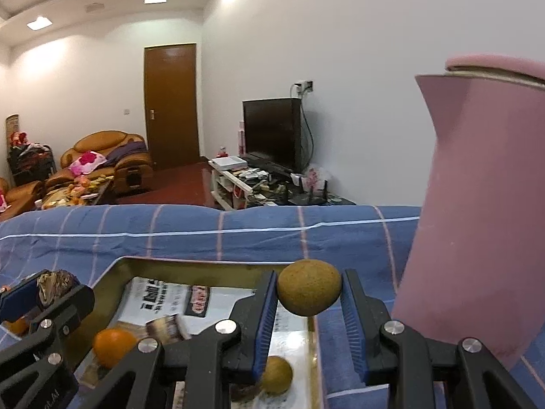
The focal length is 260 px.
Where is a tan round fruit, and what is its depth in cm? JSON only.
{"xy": [309, 287], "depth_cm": 10.5}
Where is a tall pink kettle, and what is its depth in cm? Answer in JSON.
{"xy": [514, 210], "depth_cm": 9.7}
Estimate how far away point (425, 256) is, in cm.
17.2
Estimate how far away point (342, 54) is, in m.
1.226
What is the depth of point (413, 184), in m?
1.068
